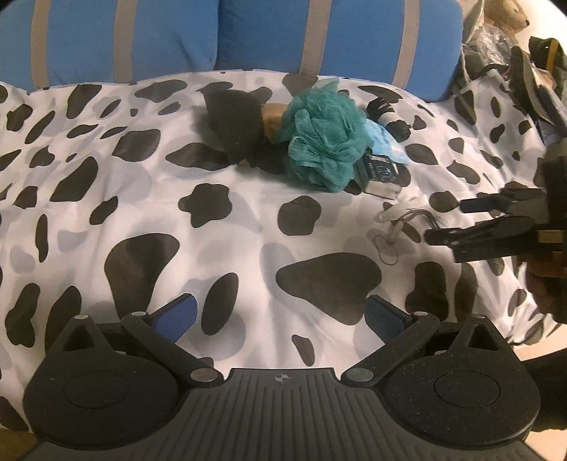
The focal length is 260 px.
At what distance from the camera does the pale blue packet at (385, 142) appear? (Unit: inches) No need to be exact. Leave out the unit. 14
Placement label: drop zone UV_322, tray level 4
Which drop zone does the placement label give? The label gives drop zone UV_322.
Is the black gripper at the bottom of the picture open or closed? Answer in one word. Open
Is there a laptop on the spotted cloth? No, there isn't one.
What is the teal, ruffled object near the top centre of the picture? A mesh bath pouf
